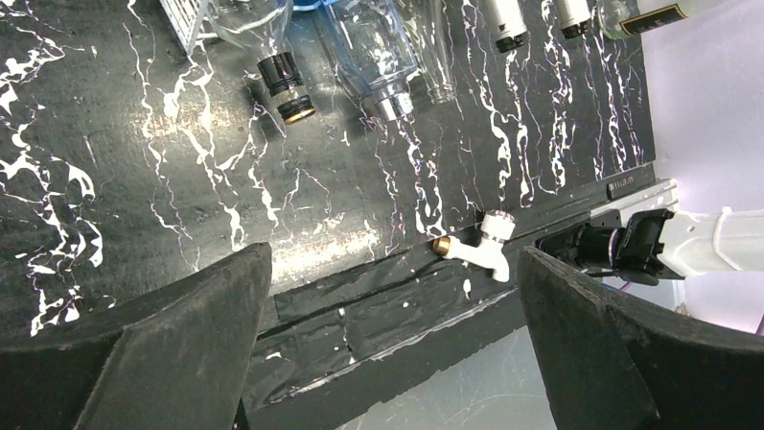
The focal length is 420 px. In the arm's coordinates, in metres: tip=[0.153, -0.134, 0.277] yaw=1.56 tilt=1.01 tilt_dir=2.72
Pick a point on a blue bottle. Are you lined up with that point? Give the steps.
Blue bottle: at (374, 53)
Going straight down, the gripper lands at: (238, 225)
Error right in the picture ≈ 0.098 m
Error up in the picture ≈ 0.152 m
Picture right, in the arm's axes = (cos(yaw), sin(yaw)) = (cos(1.56), sin(1.56)) = (0.011, 1.000)
Picture up, in the arm's axes = (-sin(yaw), cos(yaw)) = (-1.000, 0.011)
Move = error right * picture right + error up * picture up = 0.098 * (0.011, 1.000) + 0.152 * (-1.000, 0.011) = (-0.151, 0.100) m
Goal = tip + move = (0.153, -0.134) + (-0.151, 0.100) = (0.002, -0.034) m
Distance to move = sqrt((-0.151)^2 + 0.100^2) = 0.181 m
Lined up (within 0.02 m)? 0.181 >= 0.02, so no
